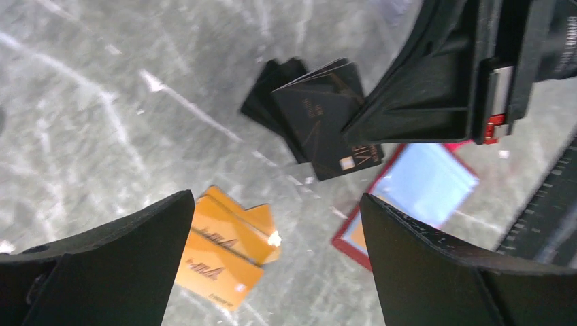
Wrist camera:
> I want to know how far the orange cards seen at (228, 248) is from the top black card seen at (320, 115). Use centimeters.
roughly 15.2 centimeters
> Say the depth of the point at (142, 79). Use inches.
roughly 9.5 inches
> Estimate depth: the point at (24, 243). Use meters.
roughly 0.236 meters
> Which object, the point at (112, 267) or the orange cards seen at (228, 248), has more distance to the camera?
the orange cards seen at (228, 248)
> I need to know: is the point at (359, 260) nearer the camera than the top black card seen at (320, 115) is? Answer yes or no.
no
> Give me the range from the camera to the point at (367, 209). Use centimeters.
roughly 13.7 centimeters
